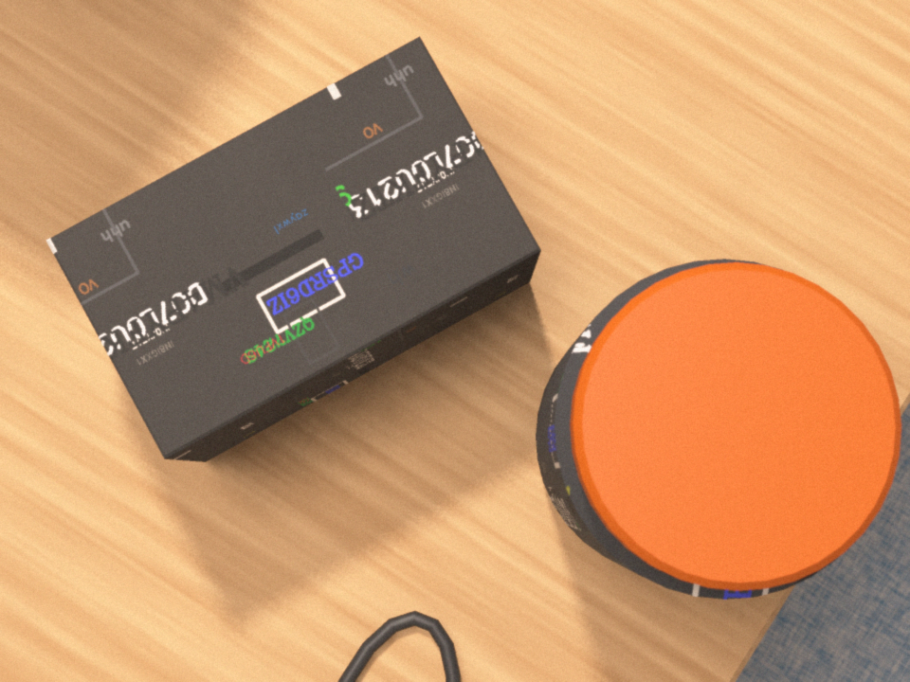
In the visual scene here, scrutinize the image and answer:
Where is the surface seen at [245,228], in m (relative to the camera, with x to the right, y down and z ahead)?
(-0.056, -0.030, 0.438)

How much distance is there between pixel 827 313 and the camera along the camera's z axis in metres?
0.381

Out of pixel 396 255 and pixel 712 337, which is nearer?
pixel 712 337

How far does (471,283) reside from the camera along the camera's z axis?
1.432 feet

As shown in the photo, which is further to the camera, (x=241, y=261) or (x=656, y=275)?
(x=241, y=261)

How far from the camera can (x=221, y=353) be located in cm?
43.5

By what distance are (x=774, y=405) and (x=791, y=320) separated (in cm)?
2.0

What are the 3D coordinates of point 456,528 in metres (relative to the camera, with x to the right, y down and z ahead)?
(0.000, 0.058, 0.503)

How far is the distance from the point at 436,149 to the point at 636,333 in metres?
0.091

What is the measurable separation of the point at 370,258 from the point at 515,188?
89mm

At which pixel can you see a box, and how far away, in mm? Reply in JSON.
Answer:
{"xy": [298, 256], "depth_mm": 437}

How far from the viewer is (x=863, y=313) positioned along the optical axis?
508 mm

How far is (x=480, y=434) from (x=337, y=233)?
9.7 centimetres

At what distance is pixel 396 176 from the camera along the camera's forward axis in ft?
1.441

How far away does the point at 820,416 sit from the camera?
0.379 metres

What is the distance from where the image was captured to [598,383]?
0.380 m

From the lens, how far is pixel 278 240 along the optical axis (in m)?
0.438

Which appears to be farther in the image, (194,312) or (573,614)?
(573,614)
